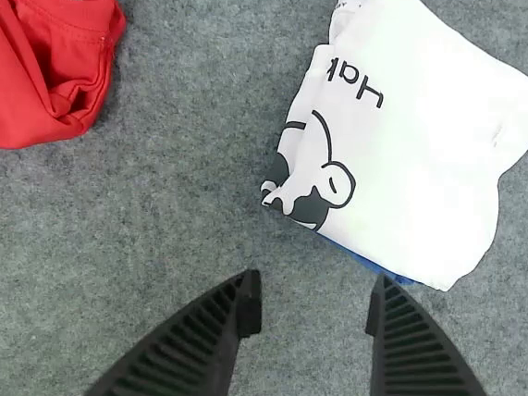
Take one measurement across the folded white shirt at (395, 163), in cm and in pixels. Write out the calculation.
Actual span ≈ 15.5 cm
Edge pixels: (355, 254), (455, 31)
Apparent span = √((455 - 355)² + (254 - 31)²) = 244 px
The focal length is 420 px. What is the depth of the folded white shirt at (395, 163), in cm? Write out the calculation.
Depth = focal length × actual span / apparent span = 420 × 15.5 / 244 = 26.7 cm
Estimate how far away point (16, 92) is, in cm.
21.8
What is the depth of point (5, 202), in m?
0.25
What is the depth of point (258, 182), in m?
0.28
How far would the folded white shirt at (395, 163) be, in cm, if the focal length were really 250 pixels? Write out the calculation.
Depth = focal length × actual span / apparent span = 250 × 15.5 / 244 = 15.9 cm
